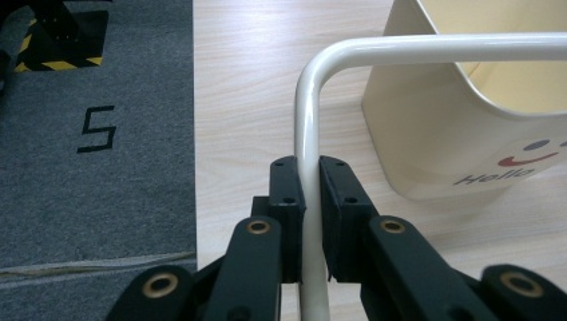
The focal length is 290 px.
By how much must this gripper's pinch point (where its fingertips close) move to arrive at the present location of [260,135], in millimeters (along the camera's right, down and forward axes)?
(-34, -35, 197)

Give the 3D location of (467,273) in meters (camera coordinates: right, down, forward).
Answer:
(0.162, 0.098, 0.252)

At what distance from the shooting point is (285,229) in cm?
7.8

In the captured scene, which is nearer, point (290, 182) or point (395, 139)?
point (290, 182)

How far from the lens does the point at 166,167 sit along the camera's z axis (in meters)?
0.986

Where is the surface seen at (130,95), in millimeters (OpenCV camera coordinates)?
(-596, -256, 1127)

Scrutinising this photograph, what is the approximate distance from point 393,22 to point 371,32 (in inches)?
6.92

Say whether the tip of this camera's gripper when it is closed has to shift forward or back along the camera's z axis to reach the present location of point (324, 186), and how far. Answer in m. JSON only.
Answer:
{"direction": "back", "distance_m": 0.023}

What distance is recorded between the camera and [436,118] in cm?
19.9

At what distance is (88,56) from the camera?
1.215m

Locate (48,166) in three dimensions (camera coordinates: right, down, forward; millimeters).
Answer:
(-795, 18, 976)

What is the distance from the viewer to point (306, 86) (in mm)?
110

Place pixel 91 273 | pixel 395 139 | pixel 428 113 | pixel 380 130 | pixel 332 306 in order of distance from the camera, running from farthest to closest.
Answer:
pixel 91 273, pixel 380 130, pixel 395 139, pixel 332 306, pixel 428 113

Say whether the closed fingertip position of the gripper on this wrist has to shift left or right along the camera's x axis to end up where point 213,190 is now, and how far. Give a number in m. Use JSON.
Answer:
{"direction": "left", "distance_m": 0.077}

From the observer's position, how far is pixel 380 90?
278mm

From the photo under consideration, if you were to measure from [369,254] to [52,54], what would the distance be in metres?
1.585

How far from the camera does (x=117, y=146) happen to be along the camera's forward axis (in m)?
1.019

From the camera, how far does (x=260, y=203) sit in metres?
0.089

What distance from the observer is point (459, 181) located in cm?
24.1

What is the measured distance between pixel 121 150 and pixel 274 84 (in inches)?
34.30

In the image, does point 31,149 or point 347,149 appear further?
point 31,149

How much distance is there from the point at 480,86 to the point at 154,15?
1.456 m

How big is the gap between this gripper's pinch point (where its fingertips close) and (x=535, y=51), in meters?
0.109

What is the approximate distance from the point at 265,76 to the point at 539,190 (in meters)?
0.316

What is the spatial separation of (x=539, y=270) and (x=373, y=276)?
0.933 ft

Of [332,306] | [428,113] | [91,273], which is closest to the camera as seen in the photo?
[428,113]

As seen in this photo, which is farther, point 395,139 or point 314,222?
point 395,139
